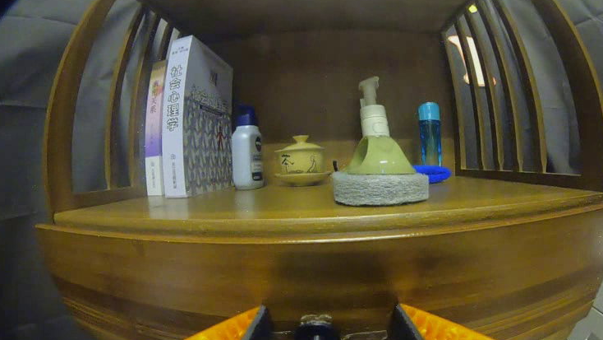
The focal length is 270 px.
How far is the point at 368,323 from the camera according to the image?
0.129 meters

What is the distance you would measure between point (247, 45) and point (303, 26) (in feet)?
0.407

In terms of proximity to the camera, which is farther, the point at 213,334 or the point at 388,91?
the point at 388,91

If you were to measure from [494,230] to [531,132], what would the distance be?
0.228 metres

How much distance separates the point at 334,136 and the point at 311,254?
385 millimetres

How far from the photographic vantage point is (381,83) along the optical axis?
483mm

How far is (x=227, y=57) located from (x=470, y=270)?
580mm

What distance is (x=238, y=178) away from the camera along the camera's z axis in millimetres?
371

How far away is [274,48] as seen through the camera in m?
0.505

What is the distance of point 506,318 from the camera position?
117 millimetres

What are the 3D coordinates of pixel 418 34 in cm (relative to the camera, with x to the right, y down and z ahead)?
(23.8, -34.1, 47.1)

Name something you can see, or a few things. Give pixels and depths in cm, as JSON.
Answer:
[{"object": "matching saucer", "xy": [301, 178], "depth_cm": 36.9}, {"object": "wooden cabinet", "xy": [329, 276], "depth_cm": 13.1}, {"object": "small blue dish", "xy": [434, 174], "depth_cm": 31.8}, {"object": "blue cap", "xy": [245, 116], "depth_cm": 37.9}]

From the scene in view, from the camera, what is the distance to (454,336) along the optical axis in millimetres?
84

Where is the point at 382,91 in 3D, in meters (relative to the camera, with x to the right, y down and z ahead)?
(0.151, -0.176, 0.483)

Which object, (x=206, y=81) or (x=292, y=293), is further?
(x=206, y=81)

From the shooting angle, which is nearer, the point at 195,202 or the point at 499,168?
the point at 195,202

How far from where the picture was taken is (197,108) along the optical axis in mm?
340

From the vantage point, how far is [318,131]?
49.7 cm
